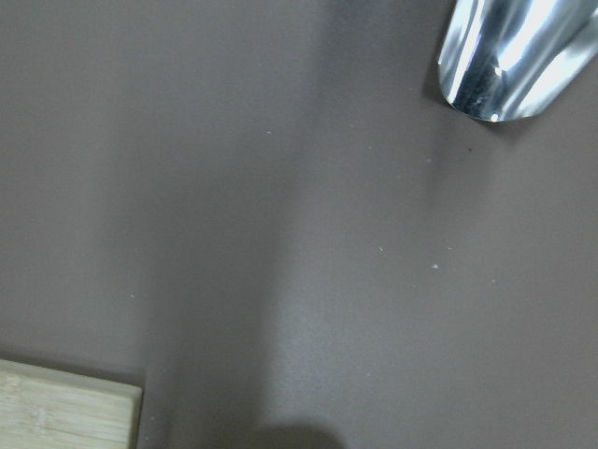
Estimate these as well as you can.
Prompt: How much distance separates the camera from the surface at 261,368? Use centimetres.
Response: around 30.1 centimetres

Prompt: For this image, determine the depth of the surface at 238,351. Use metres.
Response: around 0.301 metres

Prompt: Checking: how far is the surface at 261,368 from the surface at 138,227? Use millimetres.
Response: around 128 millimetres

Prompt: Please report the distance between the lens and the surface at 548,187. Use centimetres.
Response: around 28.1 centimetres

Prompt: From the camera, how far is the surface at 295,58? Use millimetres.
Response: around 279 millimetres

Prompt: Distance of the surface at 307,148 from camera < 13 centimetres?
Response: no

